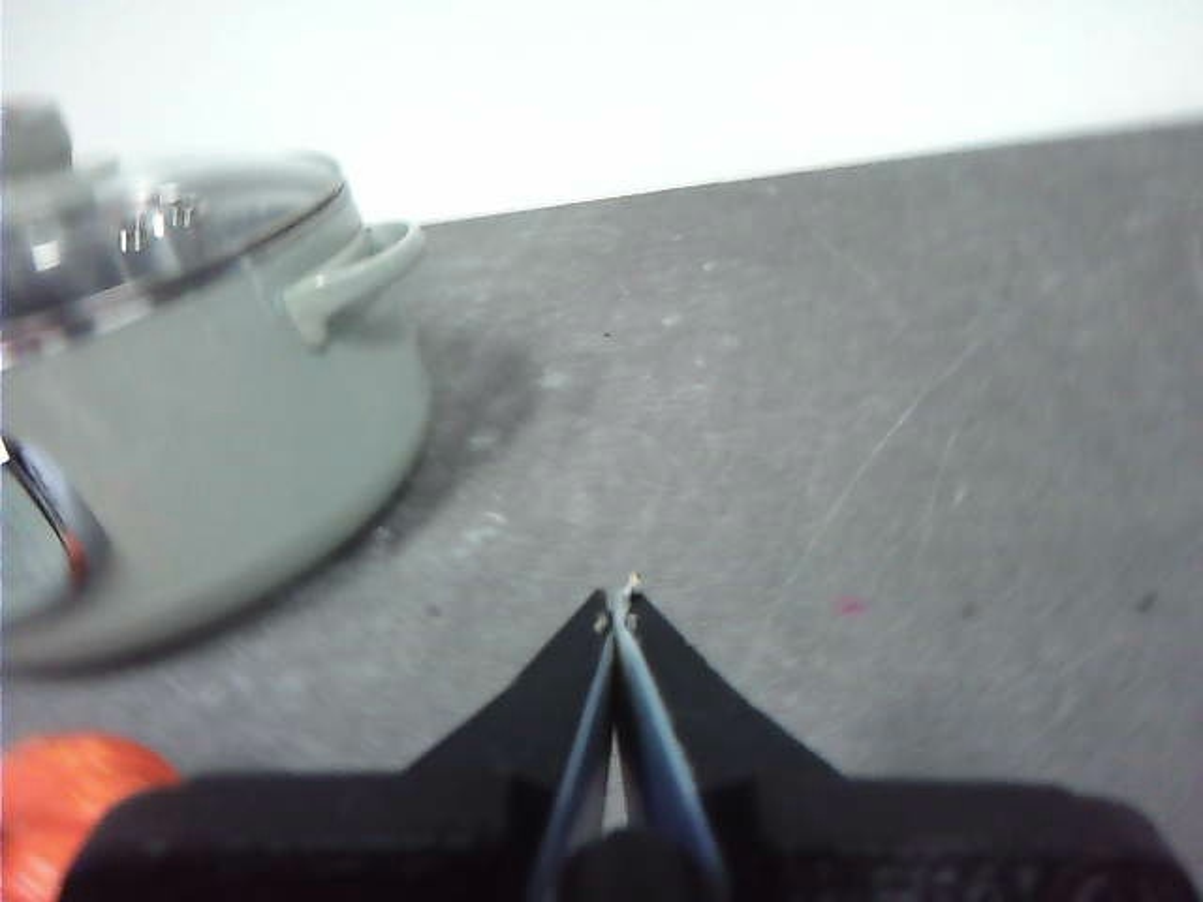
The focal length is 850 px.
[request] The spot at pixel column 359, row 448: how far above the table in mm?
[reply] 51mm
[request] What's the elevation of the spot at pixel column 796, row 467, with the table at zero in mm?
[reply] 0mm
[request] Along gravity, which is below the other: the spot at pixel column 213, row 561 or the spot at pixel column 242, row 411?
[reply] The spot at pixel column 213, row 561
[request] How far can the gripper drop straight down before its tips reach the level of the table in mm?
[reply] 124mm
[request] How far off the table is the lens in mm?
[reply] 216mm
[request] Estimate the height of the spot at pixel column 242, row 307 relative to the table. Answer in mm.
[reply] 123mm
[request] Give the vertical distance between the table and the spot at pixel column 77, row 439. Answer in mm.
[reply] 106mm
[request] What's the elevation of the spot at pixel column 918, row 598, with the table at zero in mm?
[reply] 0mm
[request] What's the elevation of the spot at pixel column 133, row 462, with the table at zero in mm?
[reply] 91mm
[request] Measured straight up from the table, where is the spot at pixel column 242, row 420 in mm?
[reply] 88mm
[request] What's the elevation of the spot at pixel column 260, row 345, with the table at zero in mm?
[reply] 108mm
